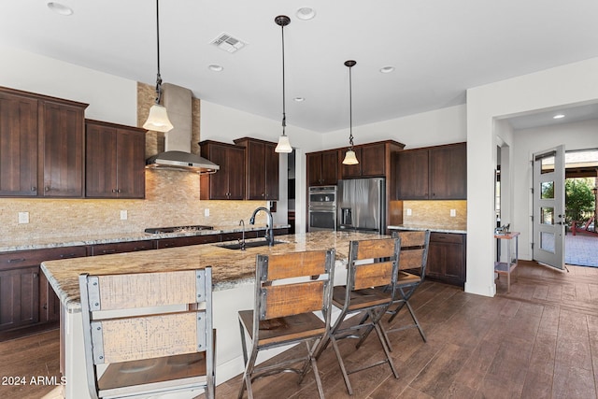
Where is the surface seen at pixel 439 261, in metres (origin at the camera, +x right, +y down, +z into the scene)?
(2.21, 0.97, 4.60)

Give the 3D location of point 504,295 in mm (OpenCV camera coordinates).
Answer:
(2777, 1303, 3969)

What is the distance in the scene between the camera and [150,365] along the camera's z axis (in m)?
1.29

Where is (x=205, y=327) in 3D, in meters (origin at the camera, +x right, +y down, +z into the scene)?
(-0.38, 0.51, 1.17)

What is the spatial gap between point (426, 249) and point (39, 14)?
3934 mm

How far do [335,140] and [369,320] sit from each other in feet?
14.8

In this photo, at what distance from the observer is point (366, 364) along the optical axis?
7.47 ft

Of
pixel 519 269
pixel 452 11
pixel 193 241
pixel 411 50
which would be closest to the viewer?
pixel 452 11

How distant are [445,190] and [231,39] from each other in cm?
387

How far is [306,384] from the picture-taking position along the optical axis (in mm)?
2037

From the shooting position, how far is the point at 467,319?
10.5 ft

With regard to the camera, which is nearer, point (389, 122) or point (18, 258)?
point (18, 258)

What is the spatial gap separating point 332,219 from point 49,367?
14.7ft

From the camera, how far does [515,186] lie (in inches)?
247

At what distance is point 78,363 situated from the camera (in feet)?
4.61

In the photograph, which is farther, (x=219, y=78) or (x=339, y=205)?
(x=339, y=205)

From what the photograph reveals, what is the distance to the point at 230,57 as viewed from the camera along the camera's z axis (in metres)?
3.35

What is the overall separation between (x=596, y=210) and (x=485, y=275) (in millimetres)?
12967

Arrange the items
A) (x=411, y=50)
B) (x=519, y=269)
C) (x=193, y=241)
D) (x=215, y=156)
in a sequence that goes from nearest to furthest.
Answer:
(x=411, y=50)
(x=193, y=241)
(x=215, y=156)
(x=519, y=269)

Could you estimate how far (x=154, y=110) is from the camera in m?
2.19

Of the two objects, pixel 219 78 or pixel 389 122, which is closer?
pixel 219 78

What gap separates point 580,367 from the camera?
2256 mm

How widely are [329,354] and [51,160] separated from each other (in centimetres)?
337
